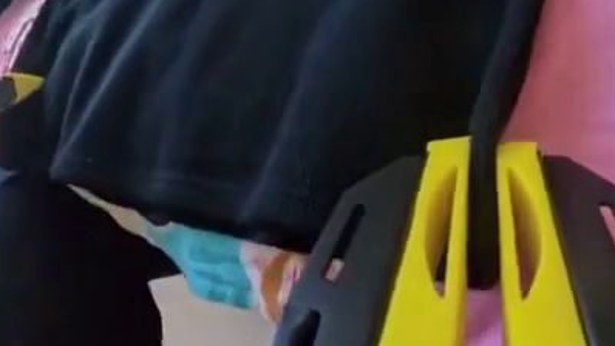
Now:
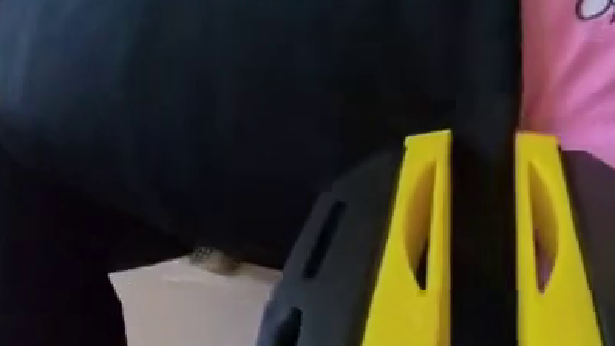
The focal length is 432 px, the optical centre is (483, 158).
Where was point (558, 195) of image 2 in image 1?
moved
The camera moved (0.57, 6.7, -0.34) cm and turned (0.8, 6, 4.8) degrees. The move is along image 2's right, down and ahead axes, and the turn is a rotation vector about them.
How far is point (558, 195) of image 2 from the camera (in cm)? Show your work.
Match in image 1: it moved, so can't triangulate
Estimated depth: about 9.7 cm
